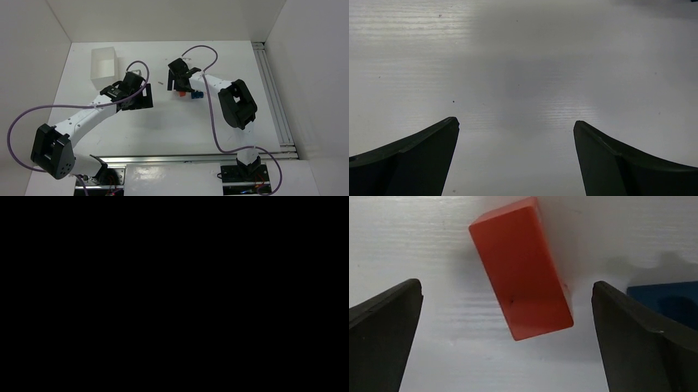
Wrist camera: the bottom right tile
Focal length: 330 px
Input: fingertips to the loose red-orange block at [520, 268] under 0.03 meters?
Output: yes
